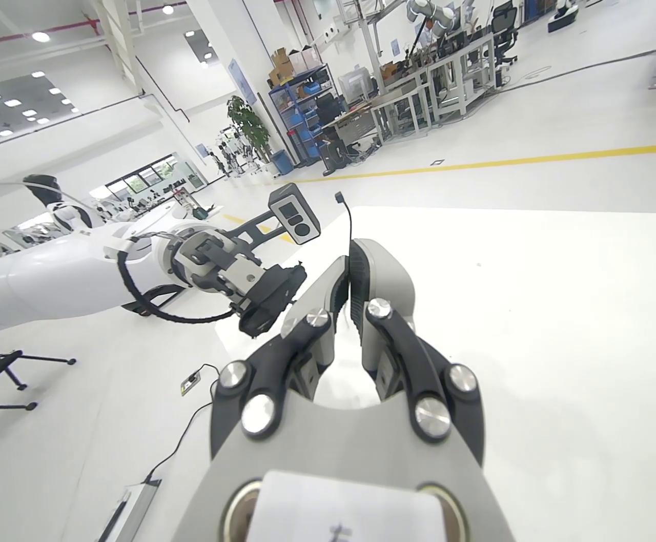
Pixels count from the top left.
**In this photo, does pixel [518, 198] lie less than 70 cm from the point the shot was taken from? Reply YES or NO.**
NO

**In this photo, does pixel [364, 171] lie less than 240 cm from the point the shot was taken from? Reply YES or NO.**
NO

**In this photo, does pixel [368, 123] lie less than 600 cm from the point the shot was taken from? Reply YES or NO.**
YES

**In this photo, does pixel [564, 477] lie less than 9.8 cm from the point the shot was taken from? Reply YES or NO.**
NO

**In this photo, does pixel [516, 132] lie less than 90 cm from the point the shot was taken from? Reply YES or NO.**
NO

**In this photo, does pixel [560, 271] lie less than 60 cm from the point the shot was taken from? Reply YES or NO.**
YES

